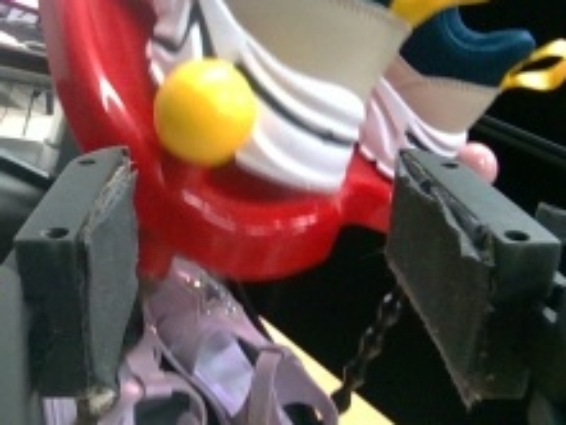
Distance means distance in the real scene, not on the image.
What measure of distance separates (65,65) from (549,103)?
1326 mm

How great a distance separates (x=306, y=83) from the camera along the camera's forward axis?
0.612 ft

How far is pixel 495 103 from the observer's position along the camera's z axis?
1.376 metres

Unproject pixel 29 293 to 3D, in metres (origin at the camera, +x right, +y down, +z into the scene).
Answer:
(-0.036, 0.011, 0.075)

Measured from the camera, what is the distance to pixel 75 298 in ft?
0.250

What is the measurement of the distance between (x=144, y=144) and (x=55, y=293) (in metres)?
0.105

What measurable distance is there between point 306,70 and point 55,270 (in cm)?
13.3

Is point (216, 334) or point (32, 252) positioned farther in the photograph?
point (216, 334)

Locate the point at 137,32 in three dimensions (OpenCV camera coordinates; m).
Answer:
(-0.056, -0.069, 0.207)

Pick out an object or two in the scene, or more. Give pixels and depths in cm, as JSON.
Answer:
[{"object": "red shelf", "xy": [249, 226], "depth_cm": 18.2}]

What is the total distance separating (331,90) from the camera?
19.0cm

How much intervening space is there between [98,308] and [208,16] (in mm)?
140

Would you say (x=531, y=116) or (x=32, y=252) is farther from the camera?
(x=531, y=116)

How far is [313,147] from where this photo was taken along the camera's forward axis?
0.624 feet

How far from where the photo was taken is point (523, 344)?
0.084m

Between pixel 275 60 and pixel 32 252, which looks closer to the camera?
pixel 32 252

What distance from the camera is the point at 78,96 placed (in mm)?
179

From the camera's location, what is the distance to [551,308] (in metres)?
0.082
